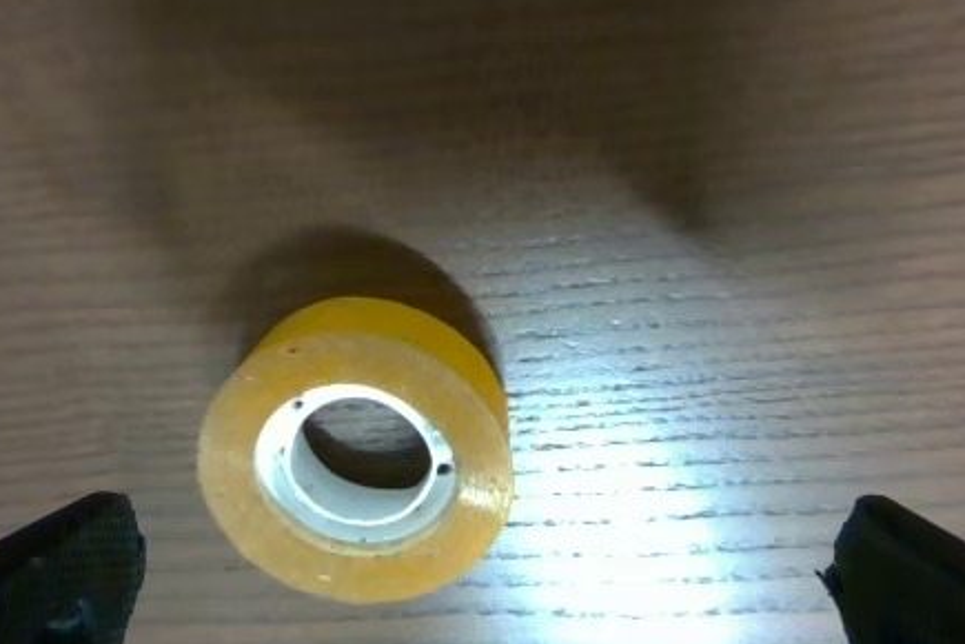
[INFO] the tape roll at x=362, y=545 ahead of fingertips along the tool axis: 0.03 metres
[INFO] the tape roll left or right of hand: left
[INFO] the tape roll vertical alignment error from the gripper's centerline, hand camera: 0.03 metres down
